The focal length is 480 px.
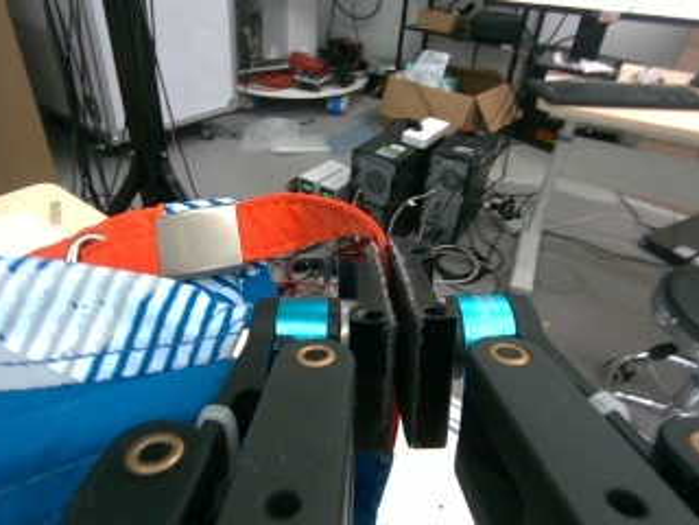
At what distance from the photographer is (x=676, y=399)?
3.494ft

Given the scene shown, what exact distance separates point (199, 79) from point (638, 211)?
209.9 centimetres

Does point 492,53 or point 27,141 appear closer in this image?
point 27,141

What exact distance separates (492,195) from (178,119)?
1.490 metres

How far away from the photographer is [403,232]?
5.730ft

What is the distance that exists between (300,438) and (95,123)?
7.490 ft

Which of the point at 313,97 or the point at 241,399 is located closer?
the point at 241,399

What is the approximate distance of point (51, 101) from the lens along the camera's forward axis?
2157 mm

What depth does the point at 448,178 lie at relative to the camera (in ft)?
5.379

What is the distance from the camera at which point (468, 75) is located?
2535 millimetres

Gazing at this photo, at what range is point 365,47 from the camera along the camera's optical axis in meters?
3.227

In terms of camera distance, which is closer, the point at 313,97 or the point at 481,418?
the point at 481,418

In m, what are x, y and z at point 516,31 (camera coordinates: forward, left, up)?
(2.524, -0.879, 1.216)

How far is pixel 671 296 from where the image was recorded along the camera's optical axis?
934 millimetres

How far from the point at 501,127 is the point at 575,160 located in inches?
36.08

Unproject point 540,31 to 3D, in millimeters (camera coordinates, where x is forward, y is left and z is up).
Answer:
(2560, -1018, 1231)

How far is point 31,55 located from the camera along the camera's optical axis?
205.5 cm

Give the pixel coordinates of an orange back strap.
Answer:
[306, 224]
